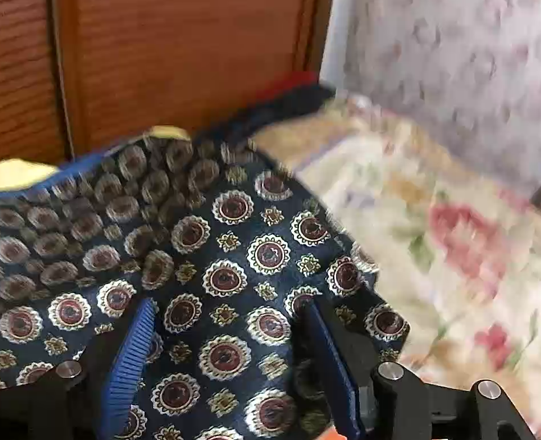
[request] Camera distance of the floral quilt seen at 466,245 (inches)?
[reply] Somewhere near 29.5 inches.
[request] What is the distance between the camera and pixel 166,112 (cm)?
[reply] Pixel 166,112 sits about 74.0 centimeters away.
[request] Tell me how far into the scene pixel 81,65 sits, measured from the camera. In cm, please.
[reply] Around 52.6 centimeters.
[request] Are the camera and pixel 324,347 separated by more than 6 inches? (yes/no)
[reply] no
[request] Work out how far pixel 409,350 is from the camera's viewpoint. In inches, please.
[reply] 19.8 inches.
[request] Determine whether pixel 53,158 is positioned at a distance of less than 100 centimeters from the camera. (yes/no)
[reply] yes
